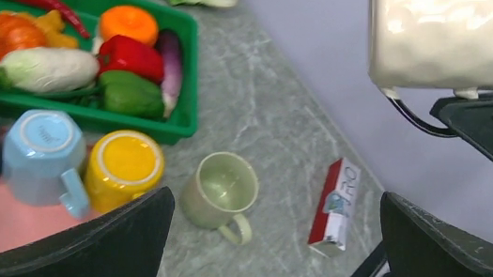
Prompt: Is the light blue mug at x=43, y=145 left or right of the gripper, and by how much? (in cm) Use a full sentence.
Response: The lateral move that lines the hand up with the light blue mug at x=43, y=145 is 24.5 cm left.

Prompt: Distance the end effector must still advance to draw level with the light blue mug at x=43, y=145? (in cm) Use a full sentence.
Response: For the fingertips to be even with the light blue mug at x=43, y=145, the arm must advance 15.7 cm.

